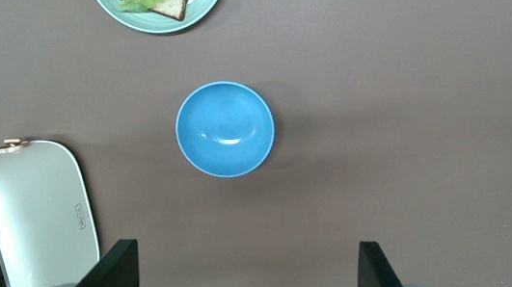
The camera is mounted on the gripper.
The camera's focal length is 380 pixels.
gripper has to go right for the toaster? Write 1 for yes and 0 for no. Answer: 0
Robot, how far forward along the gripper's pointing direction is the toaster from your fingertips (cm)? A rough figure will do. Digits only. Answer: 26
